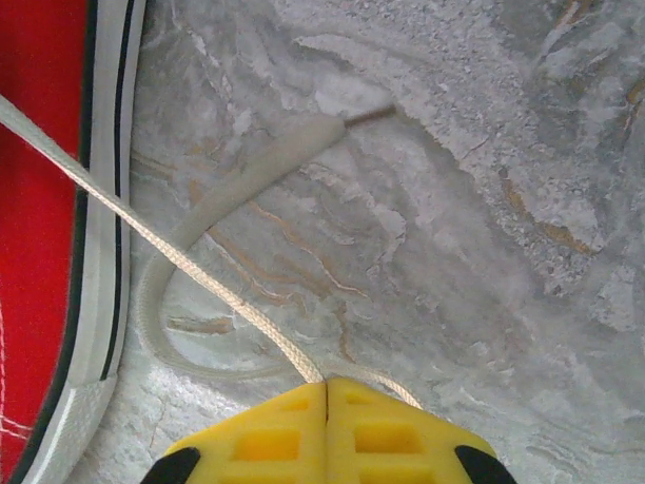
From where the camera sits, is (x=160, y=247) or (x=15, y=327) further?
(x=160, y=247)

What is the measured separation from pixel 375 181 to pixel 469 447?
0.091m

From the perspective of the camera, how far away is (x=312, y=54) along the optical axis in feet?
0.456

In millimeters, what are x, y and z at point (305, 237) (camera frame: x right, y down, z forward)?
(-6, -1, 139)

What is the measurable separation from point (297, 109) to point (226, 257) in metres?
0.056

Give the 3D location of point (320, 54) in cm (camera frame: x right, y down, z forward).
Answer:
(-0.1, -6.3, 13.9)

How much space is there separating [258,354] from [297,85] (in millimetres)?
93

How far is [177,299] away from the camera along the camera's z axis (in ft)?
0.471

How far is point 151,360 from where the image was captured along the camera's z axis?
0.145 meters

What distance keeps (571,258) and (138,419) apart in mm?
157

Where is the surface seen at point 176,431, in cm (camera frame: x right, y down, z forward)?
(-5.1, 6.7, 14.3)

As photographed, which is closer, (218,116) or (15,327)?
(15,327)

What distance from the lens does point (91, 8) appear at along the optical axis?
0.117 metres

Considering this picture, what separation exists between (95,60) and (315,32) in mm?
69

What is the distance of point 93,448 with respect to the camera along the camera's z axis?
5.78 inches

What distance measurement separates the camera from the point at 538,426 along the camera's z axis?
13.1 centimetres

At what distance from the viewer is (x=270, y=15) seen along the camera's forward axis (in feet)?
0.461

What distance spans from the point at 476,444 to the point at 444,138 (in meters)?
0.098

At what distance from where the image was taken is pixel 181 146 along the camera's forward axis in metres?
0.144

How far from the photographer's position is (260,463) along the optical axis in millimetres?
60
